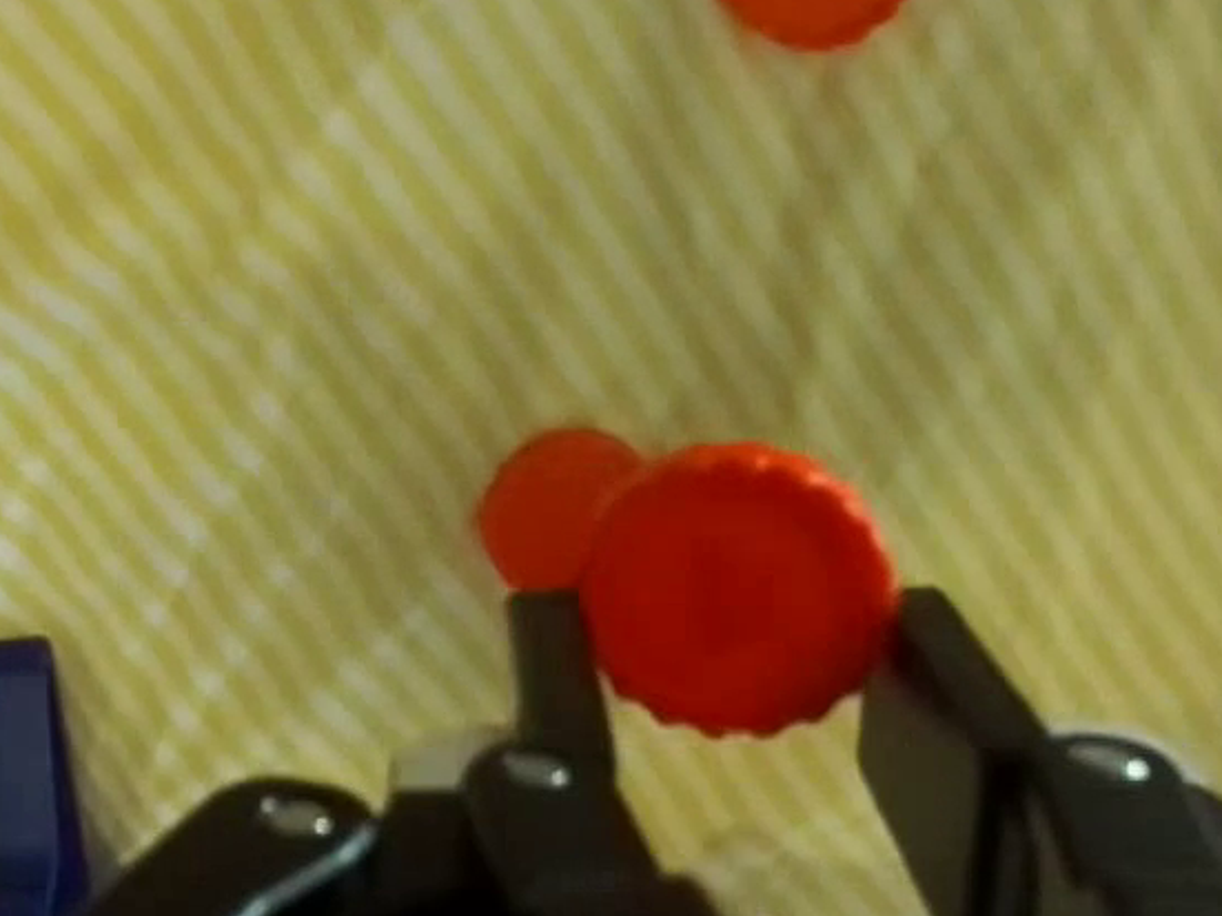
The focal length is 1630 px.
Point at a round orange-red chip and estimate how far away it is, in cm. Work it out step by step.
Pixel: (737, 588)
Endpoints: (592, 553), (887, 626)
Size in the image = sqrt((887 - 592)**2 + (626 - 553)**2) = 304 px
Physical size ~ 2.9 cm
Depth = focal length * physical size / size in the image = 1630 * 2.9 / 304 = 15.5 cm
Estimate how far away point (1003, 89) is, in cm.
24.3
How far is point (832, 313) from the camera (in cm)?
25.9
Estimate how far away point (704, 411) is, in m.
0.265
